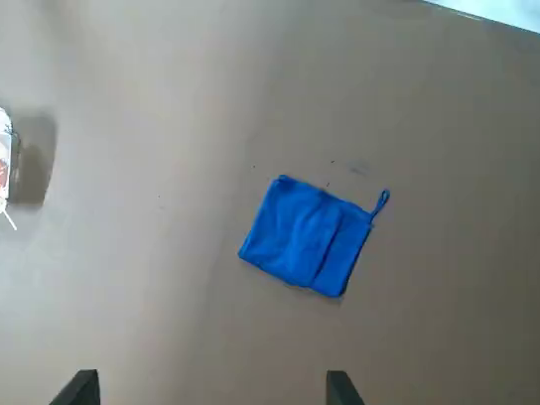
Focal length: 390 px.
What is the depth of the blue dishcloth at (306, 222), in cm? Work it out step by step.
Real size ≈ 16.8 cm
Edge pixels: (263, 202), (360, 247)
Apparent size = √((360 - 263)² + (247 - 202)²) = 107 px
Depth = focal length × real size / apparent size = 390 × 16.8 / 107 = 61.2 cm
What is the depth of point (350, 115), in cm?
58.9
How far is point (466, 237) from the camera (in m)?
0.599
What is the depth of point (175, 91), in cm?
59.4
